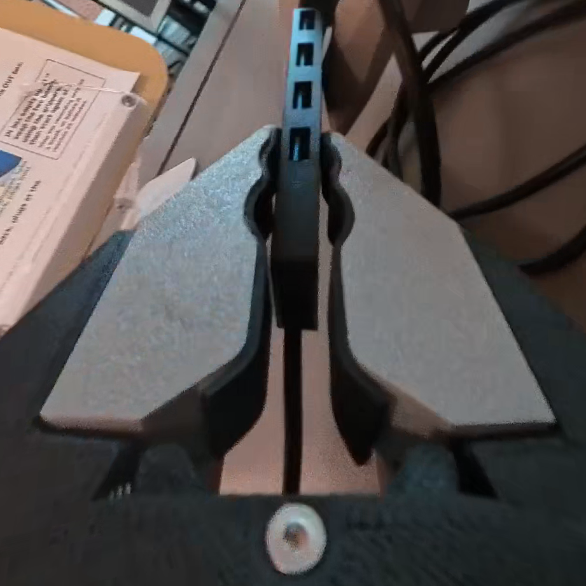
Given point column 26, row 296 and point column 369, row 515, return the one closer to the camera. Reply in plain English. It looks like point column 369, row 515 is nearer.
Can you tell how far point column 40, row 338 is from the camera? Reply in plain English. Somewhere near 7.9 centimetres.
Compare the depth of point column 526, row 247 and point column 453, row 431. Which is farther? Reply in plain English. Farther: point column 526, row 247
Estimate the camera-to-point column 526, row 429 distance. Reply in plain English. Maybe 6.8 centimetres.
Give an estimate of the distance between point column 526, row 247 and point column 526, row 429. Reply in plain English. Looks like 11.3 centimetres.
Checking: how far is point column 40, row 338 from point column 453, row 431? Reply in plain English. Close to 5.9 centimetres.
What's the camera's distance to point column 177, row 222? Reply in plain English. Close to 9.6 centimetres.
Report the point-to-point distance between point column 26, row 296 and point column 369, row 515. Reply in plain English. Close to 34.1 centimetres.
